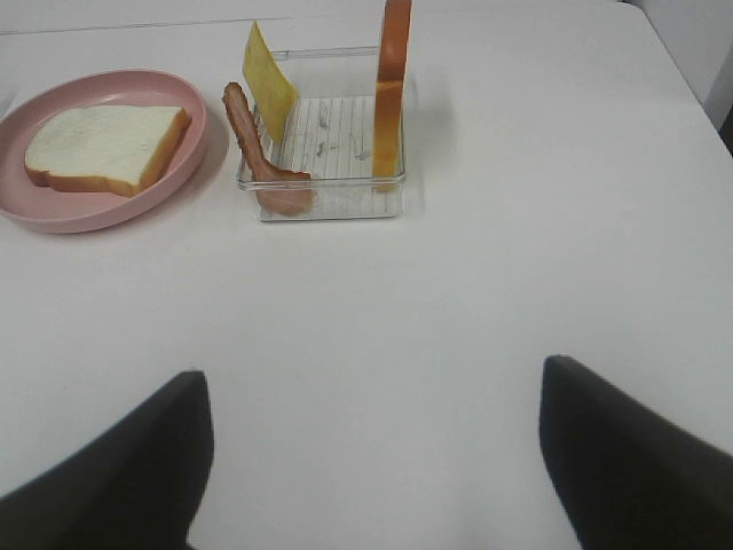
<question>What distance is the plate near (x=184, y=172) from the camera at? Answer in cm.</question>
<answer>49.9 cm</answer>
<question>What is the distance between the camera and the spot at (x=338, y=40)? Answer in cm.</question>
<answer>65.3 cm</answer>
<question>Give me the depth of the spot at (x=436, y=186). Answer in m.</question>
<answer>0.497 m</answer>
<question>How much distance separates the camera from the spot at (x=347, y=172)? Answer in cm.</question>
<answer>51.5 cm</answer>
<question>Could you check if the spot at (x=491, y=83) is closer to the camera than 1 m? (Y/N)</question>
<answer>Y</answer>
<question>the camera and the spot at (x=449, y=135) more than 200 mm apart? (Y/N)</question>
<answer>Y</answer>
